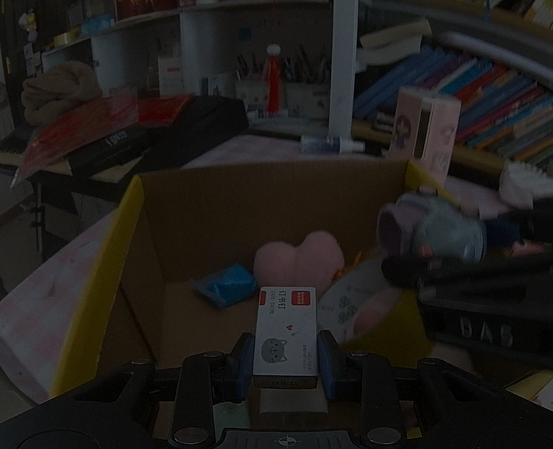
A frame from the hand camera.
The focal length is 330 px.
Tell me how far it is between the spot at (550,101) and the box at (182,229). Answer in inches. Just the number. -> 27
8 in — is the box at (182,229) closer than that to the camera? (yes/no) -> No
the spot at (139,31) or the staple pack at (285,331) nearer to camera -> staple pack at (285,331)
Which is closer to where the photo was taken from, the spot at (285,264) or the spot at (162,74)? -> spot at (285,264)
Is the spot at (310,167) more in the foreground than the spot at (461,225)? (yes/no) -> No
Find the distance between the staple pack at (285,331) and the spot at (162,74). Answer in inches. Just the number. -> 35
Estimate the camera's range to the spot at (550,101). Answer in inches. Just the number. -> 17
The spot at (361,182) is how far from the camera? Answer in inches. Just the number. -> 11
